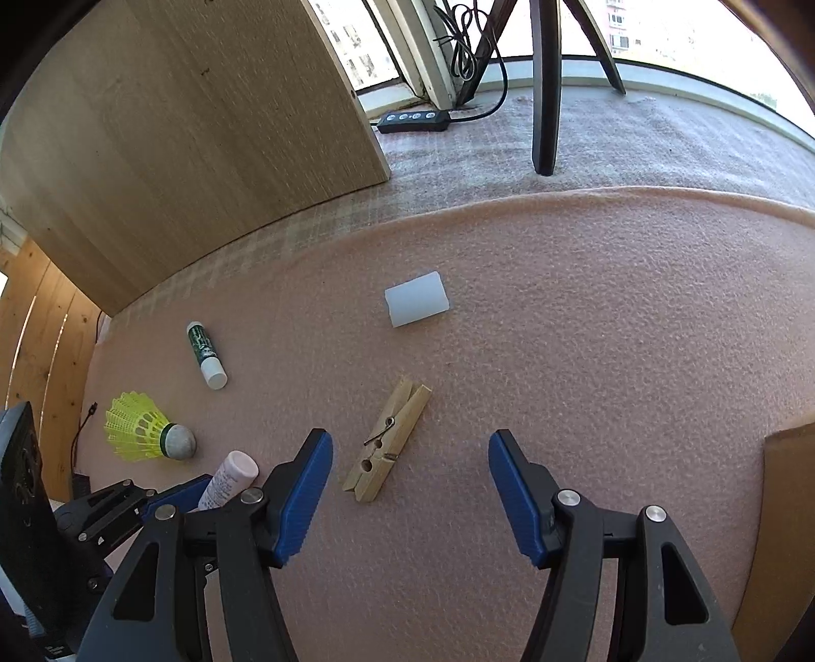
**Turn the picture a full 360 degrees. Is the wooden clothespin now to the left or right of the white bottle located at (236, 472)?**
Right

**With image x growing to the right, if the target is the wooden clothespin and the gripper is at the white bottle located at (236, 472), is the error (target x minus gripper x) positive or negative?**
Positive

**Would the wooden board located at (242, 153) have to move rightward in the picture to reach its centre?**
Yes

